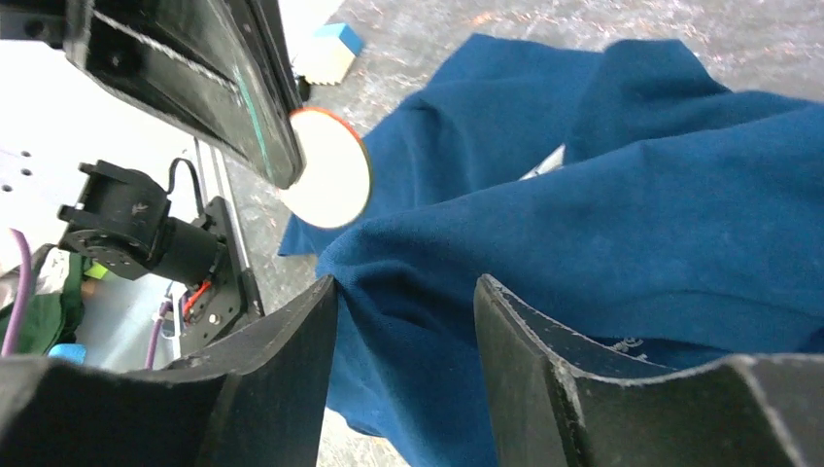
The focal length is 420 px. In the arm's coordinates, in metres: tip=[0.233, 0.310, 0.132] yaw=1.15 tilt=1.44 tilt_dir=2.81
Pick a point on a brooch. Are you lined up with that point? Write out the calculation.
Brooch: at (330, 167)
Going straight down, the gripper lands at: (422, 292)
Gap right in the image ≈ -0.009 m
Gap up in the image ≈ 0.033 m
Image right, in the arm's axes = (cos(yaw), sin(yaw)) = (cos(1.15), sin(1.15)) = (0.408, 0.913)
Image up, in the arm's axes = (-sin(yaw), cos(yaw)) = (-0.913, 0.408)
Move = gap right × image right + gap up × image up = -0.009 × (0.408, 0.913) + 0.033 × (-0.913, 0.408) = (-0.034, 0.005) m
New position = tip + move = (0.233, 0.310) + (-0.034, 0.005) = (0.199, 0.315) m
Distance to move = √((-0.034)² + 0.005²) = 0.034 m
Lined up (within 0.02 m)? 0.034 ≥ 0.02, so no
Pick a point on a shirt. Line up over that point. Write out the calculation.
Shirt: at (632, 195)
Going straight down, the gripper lands at: (422, 292)
Gap right in the image ≈ 0.076 m
Gap up in the image ≈ 0.040 m
Image right, in the arm's axes = (cos(yaw), sin(yaw)) = (cos(1.15), sin(1.15)) = (0.408, 0.913)
Image up, in the arm's axes = (-sin(yaw), cos(yaw)) = (-0.913, 0.408)
Move = gap right × image right + gap up × image up = 0.076 × (0.408, 0.913) + 0.040 × (-0.913, 0.408) = (-0.006, 0.086) m
New position = tip + move = (0.233, 0.310) + (-0.006, 0.086) = (0.227, 0.396) m
Distance to move = √((-0.006)² + 0.086²) = 0.086 m
Lined up already (within 0.02 m)? 0.086 ≥ 0.02, so no
